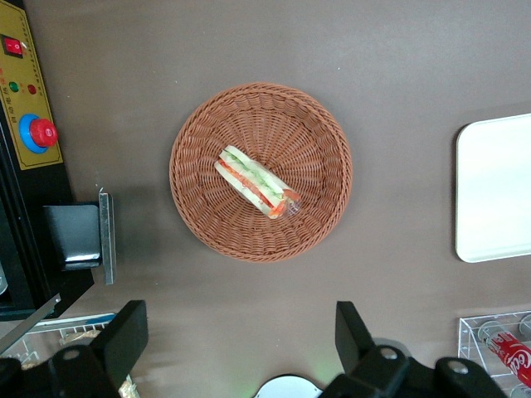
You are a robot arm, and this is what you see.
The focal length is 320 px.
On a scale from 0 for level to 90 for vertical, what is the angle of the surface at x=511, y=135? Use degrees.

About 1 degree

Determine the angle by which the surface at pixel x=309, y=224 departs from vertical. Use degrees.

About 39 degrees

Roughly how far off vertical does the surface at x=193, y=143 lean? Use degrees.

About 29 degrees

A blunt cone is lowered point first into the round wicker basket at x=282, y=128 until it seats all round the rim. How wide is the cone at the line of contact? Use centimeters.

About 27.3 cm

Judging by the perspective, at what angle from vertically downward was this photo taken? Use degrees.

About 16 degrees

